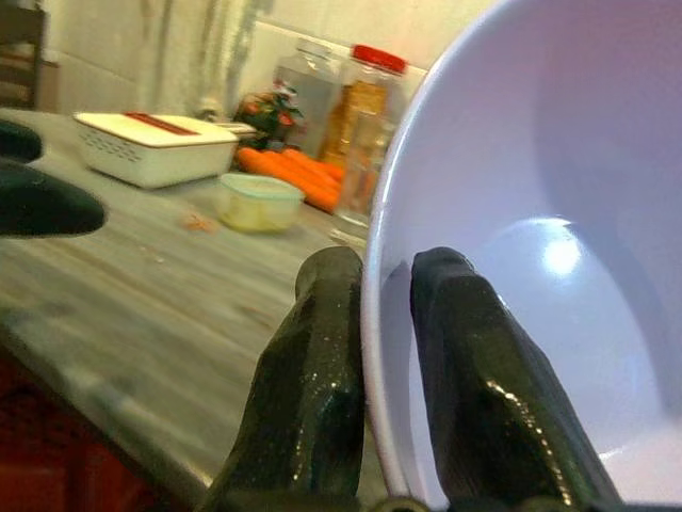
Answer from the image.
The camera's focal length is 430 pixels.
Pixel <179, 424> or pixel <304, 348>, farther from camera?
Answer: pixel <179, 424>
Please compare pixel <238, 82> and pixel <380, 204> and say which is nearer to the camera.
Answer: pixel <380, 204>
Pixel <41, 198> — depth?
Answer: 16.3 cm
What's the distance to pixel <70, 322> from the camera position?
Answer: 25.1 cm
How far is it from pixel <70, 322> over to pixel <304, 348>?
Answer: 24.2 cm
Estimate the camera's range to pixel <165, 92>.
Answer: 105.2 cm
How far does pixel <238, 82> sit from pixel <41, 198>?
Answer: 92.1 cm
